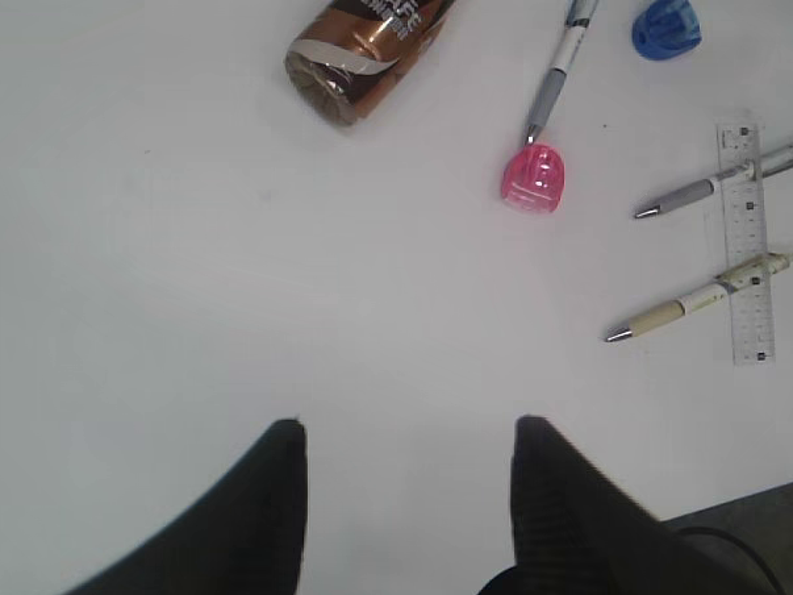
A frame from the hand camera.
finger-to-ruler @ x=752, y=316 gap ... 398 mm
range to the bottle @ x=360, y=46 ... 353 mm
the bottle @ x=360, y=46 side relative to gripper (left/right) ... left
